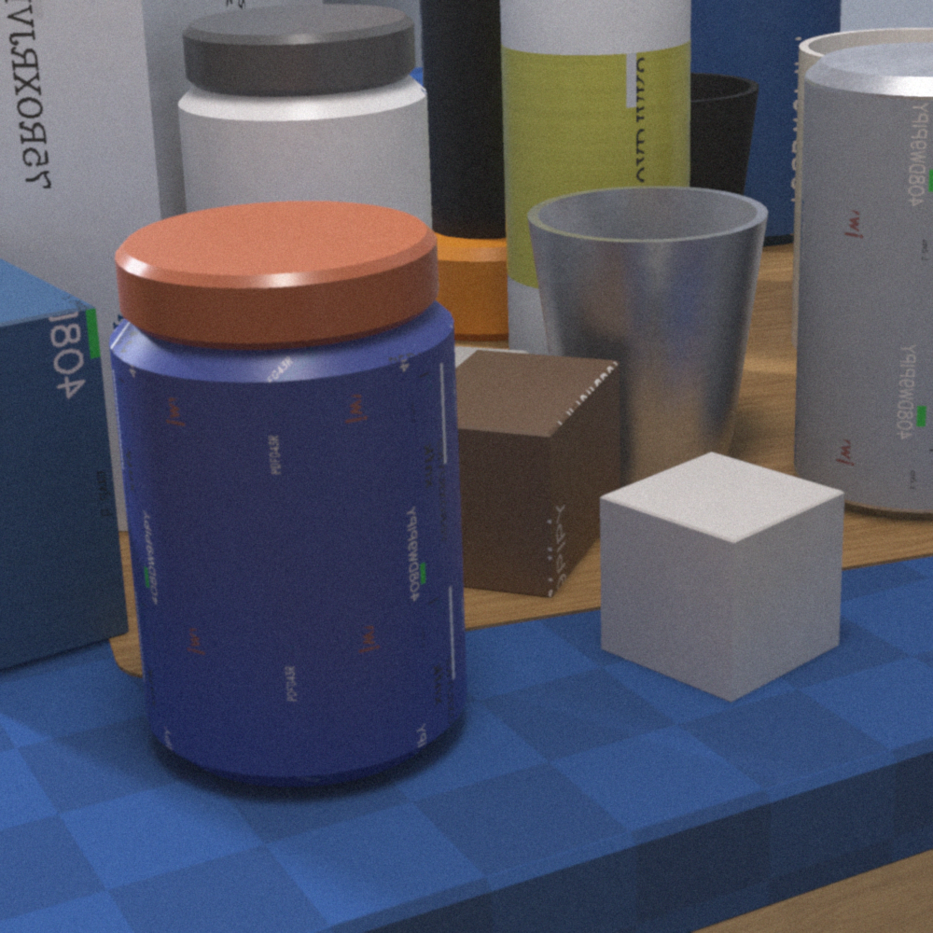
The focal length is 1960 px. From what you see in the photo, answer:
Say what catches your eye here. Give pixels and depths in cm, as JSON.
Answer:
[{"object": "cube", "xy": [721, 573], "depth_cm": 43.9}, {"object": "box", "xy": [534, 466], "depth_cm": 49.0}]

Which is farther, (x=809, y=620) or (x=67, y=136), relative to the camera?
(x=67, y=136)

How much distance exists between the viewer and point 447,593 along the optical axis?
0.42 m

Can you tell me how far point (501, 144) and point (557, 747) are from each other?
32.3cm

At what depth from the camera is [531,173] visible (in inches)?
24.30

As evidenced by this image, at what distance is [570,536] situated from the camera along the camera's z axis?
20.13 inches

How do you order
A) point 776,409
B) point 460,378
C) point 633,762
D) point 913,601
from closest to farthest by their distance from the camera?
point 633,762, point 913,601, point 460,378, point 776,409

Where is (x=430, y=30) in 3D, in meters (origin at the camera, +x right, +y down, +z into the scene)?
(-0.013, -0.155, 0.696)

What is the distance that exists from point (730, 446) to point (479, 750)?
17.9cm

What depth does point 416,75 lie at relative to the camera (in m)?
1.27

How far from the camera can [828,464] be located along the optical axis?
1.796 ft

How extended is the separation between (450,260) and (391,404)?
318 mm

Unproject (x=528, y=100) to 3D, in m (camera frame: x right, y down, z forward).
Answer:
(0.019, -0.114, 0.610)

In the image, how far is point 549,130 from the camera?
0.61 metres

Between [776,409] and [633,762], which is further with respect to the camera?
[776,409]

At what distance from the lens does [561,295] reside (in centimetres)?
55.1

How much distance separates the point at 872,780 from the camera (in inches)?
16.64

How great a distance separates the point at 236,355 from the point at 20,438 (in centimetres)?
9.9
